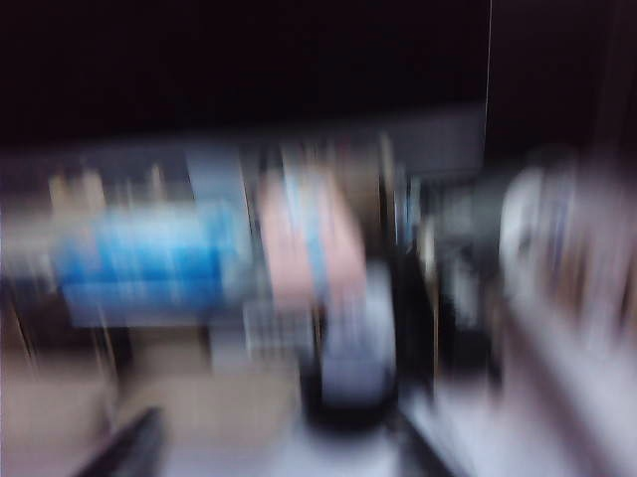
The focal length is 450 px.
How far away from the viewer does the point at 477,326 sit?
0.54 m

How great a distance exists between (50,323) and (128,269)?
4.27 inches

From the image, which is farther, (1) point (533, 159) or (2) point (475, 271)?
(2) point (475, 271)

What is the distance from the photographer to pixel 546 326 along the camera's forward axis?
571 millimetres

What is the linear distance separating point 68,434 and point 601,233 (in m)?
0.66

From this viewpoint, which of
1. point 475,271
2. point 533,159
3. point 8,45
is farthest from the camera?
point 475,271

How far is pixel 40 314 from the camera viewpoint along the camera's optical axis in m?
0.56

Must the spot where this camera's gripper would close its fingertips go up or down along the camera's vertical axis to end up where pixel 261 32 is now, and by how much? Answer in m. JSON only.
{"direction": "up", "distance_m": 0.244}

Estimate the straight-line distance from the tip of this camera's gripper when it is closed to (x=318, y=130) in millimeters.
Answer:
434

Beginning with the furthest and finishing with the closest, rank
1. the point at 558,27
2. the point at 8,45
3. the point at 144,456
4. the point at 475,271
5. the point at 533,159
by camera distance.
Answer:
the point at 475,271
the point at 533,159
the point at 558,27
the point at 8,45
the point at 144,456

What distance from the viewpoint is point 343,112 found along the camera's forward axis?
495 mm

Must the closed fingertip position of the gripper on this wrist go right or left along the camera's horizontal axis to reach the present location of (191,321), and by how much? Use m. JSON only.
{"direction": "left", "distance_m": 0.143}

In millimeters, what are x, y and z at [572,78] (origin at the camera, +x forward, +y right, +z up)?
(534, 292, 187)

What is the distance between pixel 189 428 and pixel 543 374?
0.44m

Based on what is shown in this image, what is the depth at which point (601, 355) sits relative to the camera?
20.34 inches

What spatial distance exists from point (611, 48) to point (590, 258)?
244mm

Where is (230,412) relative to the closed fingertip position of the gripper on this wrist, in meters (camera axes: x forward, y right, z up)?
(0.427, -0.099, -0.166)

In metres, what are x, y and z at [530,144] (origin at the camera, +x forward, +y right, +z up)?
(0.573, 0.260, 0.117)

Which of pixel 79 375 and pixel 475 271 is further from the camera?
pixel 475 271

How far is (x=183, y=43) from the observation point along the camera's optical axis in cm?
46.2

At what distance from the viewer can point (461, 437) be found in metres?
0.49

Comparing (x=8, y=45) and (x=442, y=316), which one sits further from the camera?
(x=442, y=316)

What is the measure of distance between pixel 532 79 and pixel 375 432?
1.432 ft

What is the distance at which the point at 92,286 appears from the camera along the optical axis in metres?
0.54

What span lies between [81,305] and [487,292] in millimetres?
561

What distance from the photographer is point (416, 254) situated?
0.66m

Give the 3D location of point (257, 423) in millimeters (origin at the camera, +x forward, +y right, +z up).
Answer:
(518, -76, -213)
